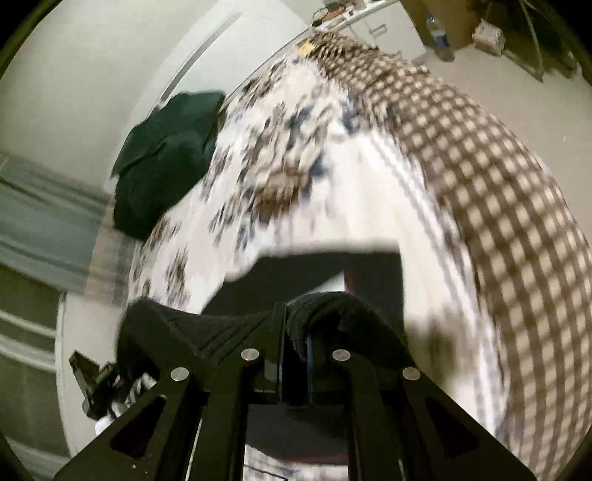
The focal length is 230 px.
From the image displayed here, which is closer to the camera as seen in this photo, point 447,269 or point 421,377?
point 421,377

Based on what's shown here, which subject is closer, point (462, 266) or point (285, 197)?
point (462, 266)

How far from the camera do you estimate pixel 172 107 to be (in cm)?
75.7

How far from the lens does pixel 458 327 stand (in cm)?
19.5

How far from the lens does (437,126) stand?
262 millimetres

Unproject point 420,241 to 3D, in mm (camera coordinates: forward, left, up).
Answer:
(252, -155, 11)

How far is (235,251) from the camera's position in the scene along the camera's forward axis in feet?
1.618

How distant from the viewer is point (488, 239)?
0.192 m

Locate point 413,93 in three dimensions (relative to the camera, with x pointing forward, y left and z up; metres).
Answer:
(0.301, -0.216, 0.284)

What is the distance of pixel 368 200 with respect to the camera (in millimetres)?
317

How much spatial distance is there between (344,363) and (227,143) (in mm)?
795

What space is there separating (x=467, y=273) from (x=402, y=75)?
0.399 meters

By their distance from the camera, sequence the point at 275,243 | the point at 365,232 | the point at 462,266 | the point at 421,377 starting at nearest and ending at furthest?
the point at 421,377, the point at 462,266, the point at 365,232, the point at 275,243

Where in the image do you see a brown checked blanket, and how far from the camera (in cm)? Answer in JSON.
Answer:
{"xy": [481, 177], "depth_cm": 20.8}

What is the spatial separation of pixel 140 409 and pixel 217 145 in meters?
0.882

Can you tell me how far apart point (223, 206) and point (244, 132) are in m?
0.275

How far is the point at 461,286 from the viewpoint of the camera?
20.5cm

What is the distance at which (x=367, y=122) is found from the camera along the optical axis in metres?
0.351
